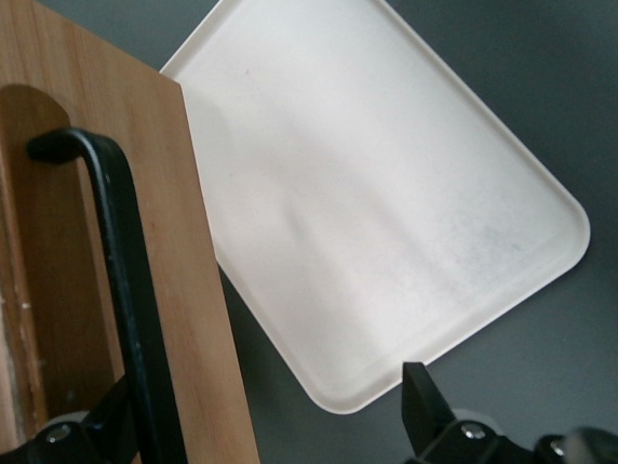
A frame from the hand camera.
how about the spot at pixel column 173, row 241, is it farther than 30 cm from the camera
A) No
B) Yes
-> A
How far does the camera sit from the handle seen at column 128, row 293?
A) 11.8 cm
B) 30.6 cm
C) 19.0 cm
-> A
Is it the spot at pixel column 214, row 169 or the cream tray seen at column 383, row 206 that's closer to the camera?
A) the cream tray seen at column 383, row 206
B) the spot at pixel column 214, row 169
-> A
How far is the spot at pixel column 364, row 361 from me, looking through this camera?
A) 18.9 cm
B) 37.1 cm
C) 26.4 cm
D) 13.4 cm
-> B
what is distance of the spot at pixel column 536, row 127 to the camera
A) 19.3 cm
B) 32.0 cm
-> B
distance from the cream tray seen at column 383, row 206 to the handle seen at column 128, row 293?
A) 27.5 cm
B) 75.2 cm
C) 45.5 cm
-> A
